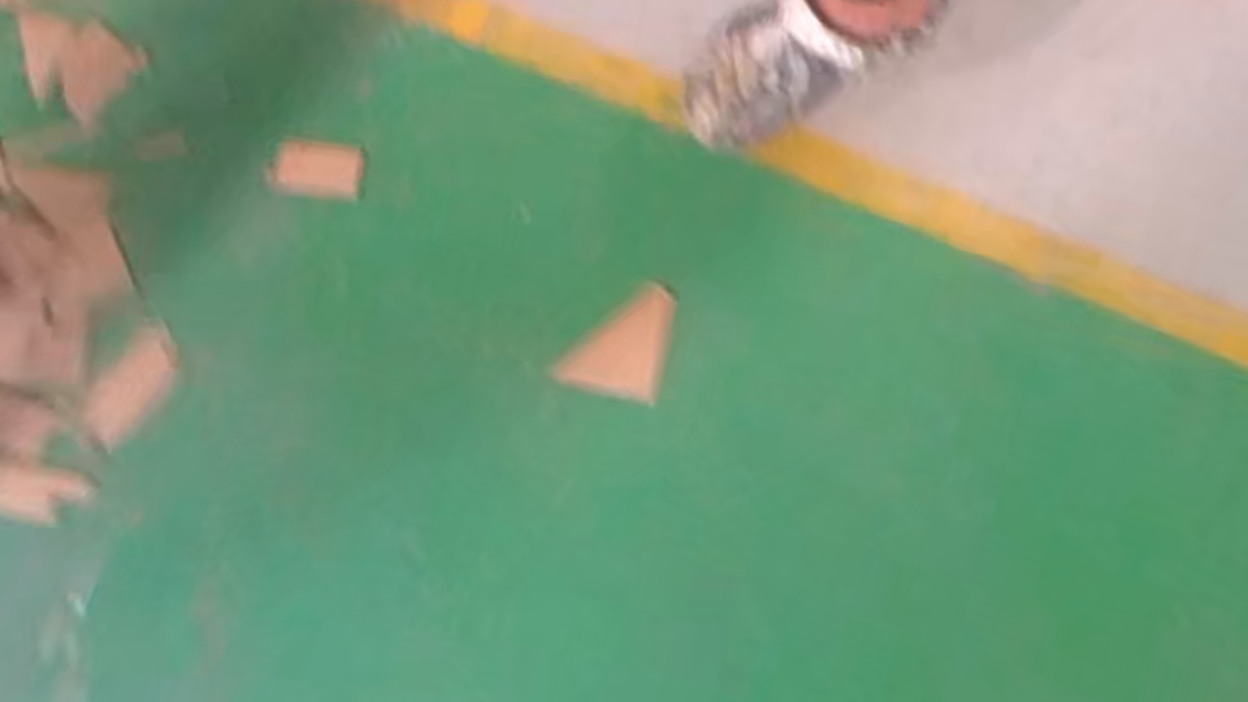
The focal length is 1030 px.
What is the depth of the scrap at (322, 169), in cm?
98.1
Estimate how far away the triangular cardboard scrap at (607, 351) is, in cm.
94.0
